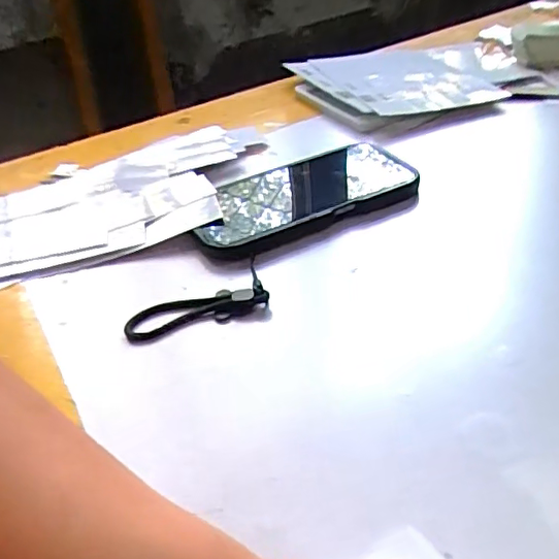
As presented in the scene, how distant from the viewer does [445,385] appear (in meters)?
0.580

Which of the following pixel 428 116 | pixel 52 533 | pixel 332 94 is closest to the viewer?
pixel 52 533

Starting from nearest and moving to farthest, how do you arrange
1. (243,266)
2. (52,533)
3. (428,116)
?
(52,533) < (243,266) < (428,116)

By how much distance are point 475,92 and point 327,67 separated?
0.545 ft

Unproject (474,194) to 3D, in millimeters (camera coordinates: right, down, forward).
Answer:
(181, -79, 538)

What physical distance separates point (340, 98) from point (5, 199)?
1.025 ft

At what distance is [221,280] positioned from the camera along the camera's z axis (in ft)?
1.252

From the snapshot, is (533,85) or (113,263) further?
(533,85)

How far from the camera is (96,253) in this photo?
0.397m

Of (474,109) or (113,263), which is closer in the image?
(113,263)

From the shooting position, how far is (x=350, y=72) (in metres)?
0.678

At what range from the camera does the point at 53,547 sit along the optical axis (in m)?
0.135

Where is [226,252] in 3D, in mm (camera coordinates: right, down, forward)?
(-35, -18, 379)

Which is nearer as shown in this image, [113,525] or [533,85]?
[113,525]

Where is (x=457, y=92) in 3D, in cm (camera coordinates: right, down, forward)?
(18.2, -19.2, 59.7)

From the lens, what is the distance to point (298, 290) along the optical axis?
16.26 inches

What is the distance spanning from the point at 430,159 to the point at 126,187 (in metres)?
0.264

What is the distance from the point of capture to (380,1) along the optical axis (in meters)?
1.686

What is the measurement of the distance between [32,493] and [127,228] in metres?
0.282

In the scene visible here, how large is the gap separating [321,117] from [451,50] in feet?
0.691

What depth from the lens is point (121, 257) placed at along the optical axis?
1.295 ft

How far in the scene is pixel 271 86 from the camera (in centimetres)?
61.0

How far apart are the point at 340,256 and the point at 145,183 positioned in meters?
0.158
